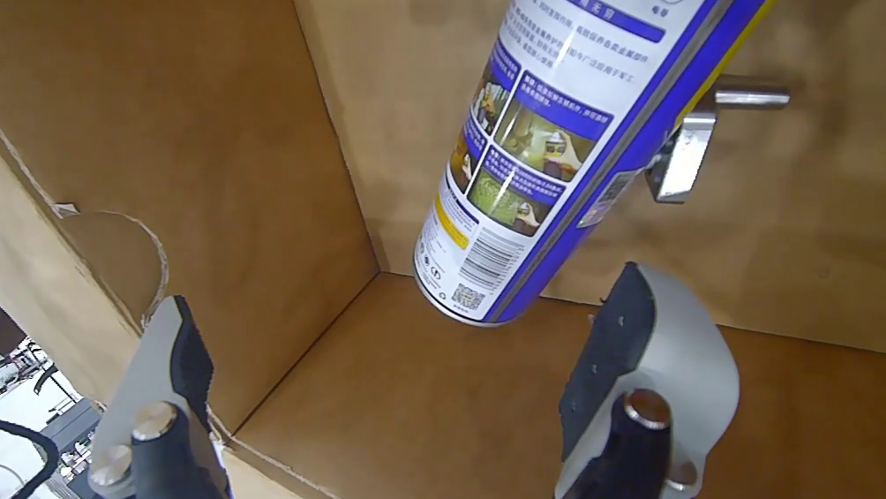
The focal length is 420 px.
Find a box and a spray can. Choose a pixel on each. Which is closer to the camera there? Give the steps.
Box: pixel (121, 91), depth ≈ 15.4 cm
Spray can: pixel (606, 86), depth ≈ 10.9 cm
Comparison: 10.9 < 15.4
Closer to the camera: spray can
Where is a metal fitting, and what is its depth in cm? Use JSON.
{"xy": [681, 151], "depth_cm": 14.5}
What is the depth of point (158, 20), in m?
0.159
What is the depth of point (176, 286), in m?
0.184
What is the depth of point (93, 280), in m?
0.160
